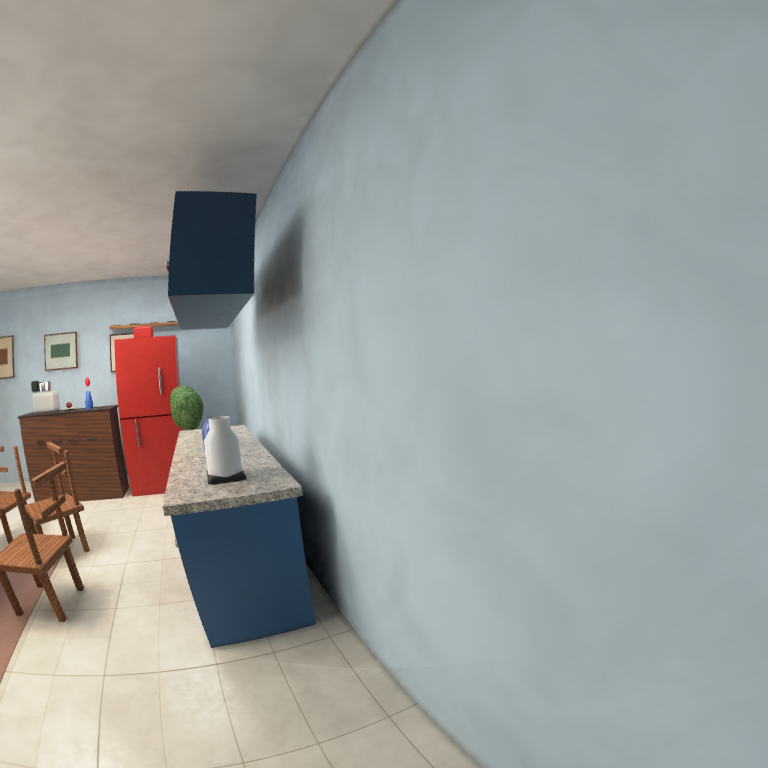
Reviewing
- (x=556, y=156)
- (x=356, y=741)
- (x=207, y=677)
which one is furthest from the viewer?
(x=207, y=677)

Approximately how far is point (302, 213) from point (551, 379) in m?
1.801

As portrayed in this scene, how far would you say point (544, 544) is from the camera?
26.27 inches

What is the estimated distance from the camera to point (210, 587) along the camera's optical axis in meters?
1.491

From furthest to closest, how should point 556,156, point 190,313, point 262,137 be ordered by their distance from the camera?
point 190,313 > point 262,137 > point 556,156

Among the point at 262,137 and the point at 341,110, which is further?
the point at 262,137

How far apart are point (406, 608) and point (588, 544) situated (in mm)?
891

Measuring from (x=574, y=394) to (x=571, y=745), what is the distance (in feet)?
3.047

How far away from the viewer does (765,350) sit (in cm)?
29.3

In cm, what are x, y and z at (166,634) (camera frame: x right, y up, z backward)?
(-127.8, -147.2, -149.7)

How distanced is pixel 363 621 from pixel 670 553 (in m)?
1.625

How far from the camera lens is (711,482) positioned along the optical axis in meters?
0.371

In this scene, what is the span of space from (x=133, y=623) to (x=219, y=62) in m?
3.139

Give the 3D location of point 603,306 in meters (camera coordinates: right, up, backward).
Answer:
(0.376, 0.133, -0.533)

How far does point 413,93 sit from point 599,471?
119.2 centimetres

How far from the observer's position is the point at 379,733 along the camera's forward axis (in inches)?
39.51

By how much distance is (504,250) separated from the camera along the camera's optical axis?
71.7 centimetres

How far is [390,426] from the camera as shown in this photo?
1207mm

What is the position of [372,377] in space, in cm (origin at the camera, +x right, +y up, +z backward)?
(-4.1, 2.3, -129.4)

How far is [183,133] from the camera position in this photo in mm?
1621

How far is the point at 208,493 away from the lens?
1598 mm

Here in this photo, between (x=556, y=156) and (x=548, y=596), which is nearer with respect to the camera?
(x=556, y=156)

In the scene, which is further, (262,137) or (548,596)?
(262,137)
